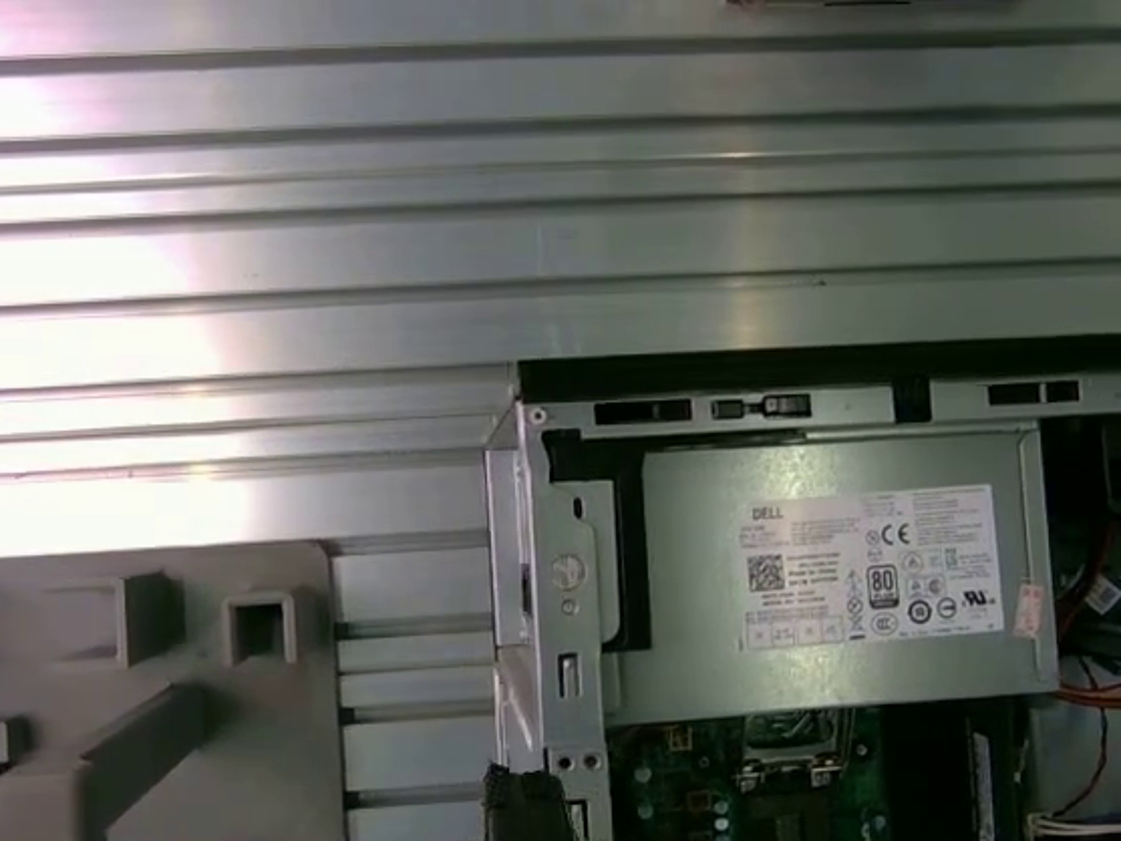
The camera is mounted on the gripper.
> Tell me how long the white label at (x=882, y=564) is, end to end. I need it in cm.
7.6 cm.
> Does the white label at (x=882, y=564) fit in 2 cm of space side to side? Answer yes or no.
No.
> Report the depth value at the white label at (x=882, y=564). I need it in cm.
22.7 cm.
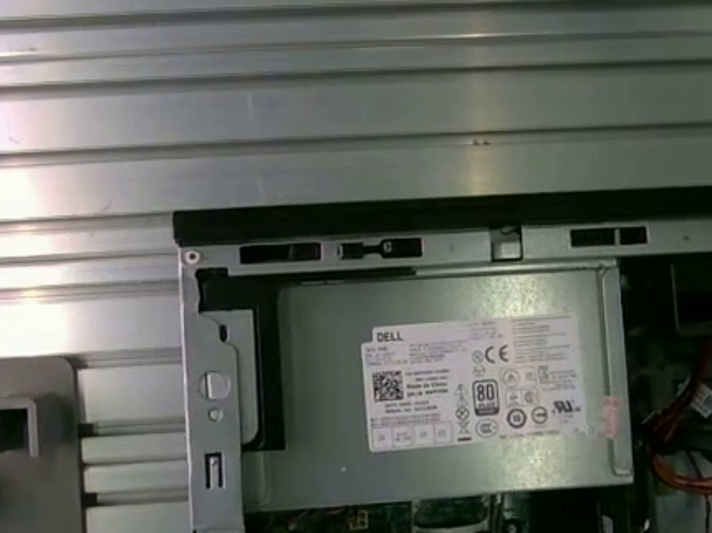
> Report the depth value at the white label at (x=456, y=383). I need it in cm.
22.6 cm.
